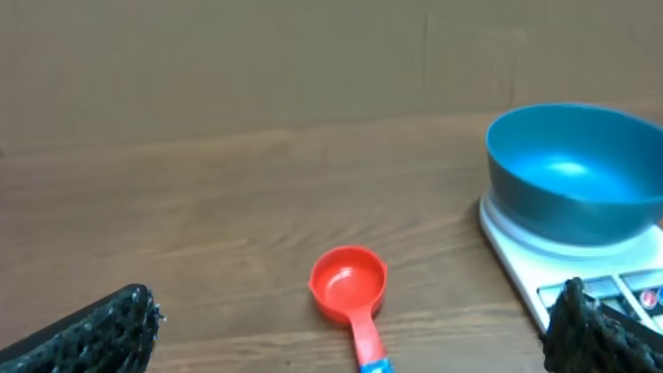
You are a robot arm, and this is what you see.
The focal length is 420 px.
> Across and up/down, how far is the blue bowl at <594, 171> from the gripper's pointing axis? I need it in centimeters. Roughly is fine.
right by 24, down by 13
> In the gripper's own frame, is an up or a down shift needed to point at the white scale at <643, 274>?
down
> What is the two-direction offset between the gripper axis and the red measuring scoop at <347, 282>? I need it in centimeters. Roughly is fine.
left by 1, down by 18
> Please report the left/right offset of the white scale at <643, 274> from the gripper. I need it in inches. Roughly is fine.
right by 9
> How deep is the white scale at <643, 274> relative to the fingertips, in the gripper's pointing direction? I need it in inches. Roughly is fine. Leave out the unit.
8
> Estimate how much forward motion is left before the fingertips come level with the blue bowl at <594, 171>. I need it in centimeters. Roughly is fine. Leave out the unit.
31
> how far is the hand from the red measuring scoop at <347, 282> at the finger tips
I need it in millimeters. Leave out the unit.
280
